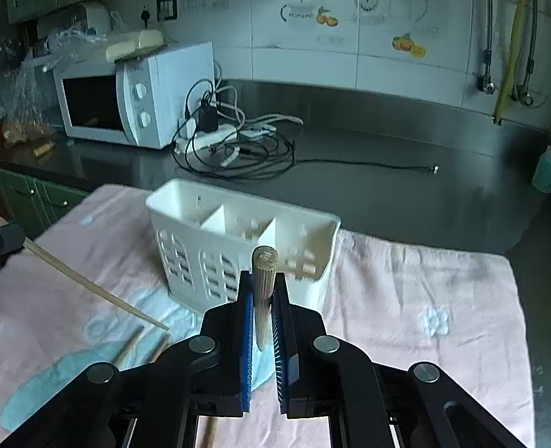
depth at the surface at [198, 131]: 80.1 centimetres
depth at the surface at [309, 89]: 91.5 centimetres
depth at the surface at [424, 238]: 52.5 centimetres
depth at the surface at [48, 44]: 87.6 centimetres
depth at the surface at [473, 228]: 54.5 centimetres
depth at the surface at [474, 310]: 36.8 centimetres
